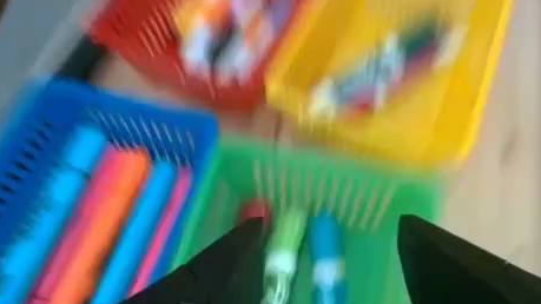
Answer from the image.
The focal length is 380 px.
Prompt: The green marker at (289,231) is to the right of the end effector, true? Yes or no?
Response: no

Prompt: Would a 20 cm advance of the TCP along its approach vector fall short of the green marker at (289,231)? Yes or no?
Response: no

